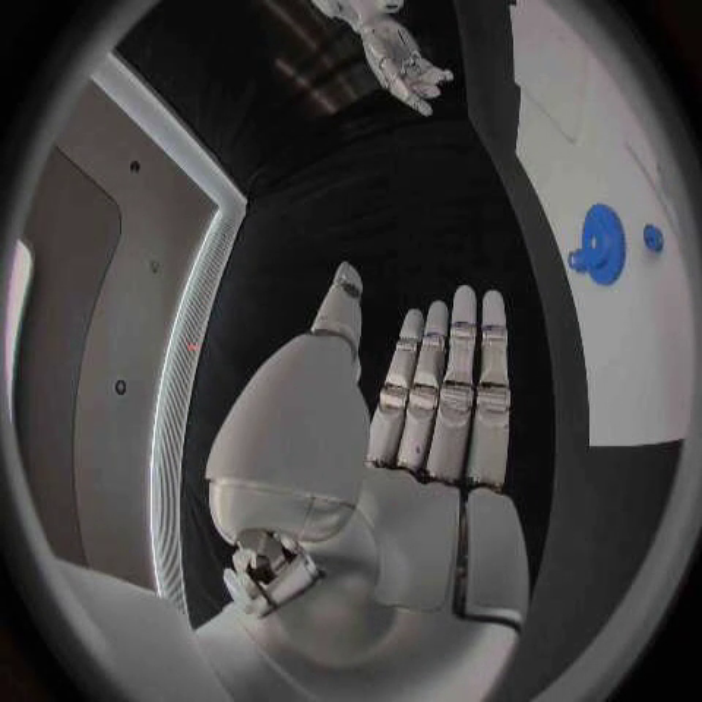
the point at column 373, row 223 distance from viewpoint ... 81.8 cm.
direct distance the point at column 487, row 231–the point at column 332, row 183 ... 87.6 cm.
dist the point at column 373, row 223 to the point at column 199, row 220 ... 133.7 cm.
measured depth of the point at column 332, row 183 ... 101.7 cm.
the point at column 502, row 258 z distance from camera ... 55.6 cm.
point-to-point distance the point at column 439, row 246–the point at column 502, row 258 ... 24.0 cm.
